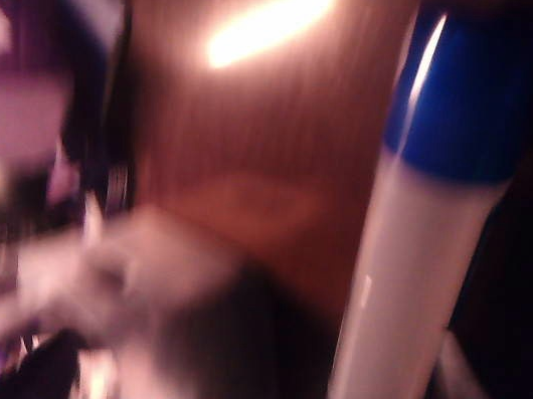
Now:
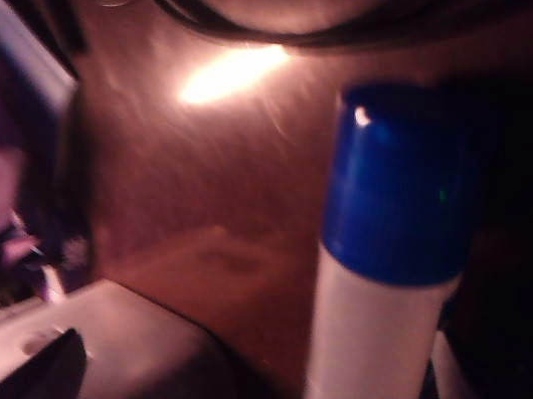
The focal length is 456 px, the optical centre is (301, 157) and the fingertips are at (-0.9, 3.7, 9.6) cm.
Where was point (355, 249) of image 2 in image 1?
[423, 146]
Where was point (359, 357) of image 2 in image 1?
[410, 253]
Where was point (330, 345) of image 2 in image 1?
[383, 244]
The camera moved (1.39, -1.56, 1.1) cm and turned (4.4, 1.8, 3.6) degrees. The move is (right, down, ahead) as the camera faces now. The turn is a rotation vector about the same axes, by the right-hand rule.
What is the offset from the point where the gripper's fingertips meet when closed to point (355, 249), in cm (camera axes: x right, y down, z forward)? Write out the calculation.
Match in image 1: (423, 146)
Lens distortion: small
Without the rotation = (423, 146) rotated by (-4.4, -1.8, -3.6) degrees = (408, 174)
Parallax in y = 174 - 249 = -75 px
Pixels from centre = 174 - 157 = 17 px
Depth = (focal length * move down - pixels from centre * move ahead) / parallax = (456 * (-1.56) - 17 * 1.1) / (-75) = (-711.36 - 18.7) / (-75) = -730.06 / (-75) = 9.7 cm
Right of the camera = (x - centre x) * depth / focal length = (355 - 301) * 9.7 / 456 = 1.1 cm
Down from the camera = (y - centre y) * depth / focal length = (249 - 157) * 9.7 / 456 = 2.0 cm
From the fingertips = (right, down, depth) - fingertips = (1.1, 2.0, 9.7) - (-0.9, 3.7, 9.6) = (2.0, -1.7, 0.1) cm
Between the fingers? maybe
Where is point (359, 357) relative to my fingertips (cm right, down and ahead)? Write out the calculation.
Match in image 1: (410, 253)
Lens distortion: small
Without the rotation = (410, 253) rotated by (-4.4, -1.8, -3.6) degrees = (404, 283)
Parallax in y = 283 - 357 = -74 px
Pixels from centre = 283 - 157 = 126 px
Depth = (focal length * move down - pixels from centre * move ahead) / parallax = (456 * (-1.56) - 126 * 1.1) / (-74) = (-711.36 - 138.6) / (-74) = -849.96 / (-74) = 11.5 cm
Right of the camera = (x - centre x) * depth / focal length = (359 - 301) * 11.5 / 456 = 1.5 cm
Down from the camera = (y - centre y) * depth / focal length = (357 - 157) * 11.5 / 456 = 5.0 cm
From the fingertips = (right, down, depth) - fingertips = (1.5, 5.0, 11.5) - (-0.9, 3.7, 9.6) = (2.4, 1.3, 1.9) cm
Between the fingers? no
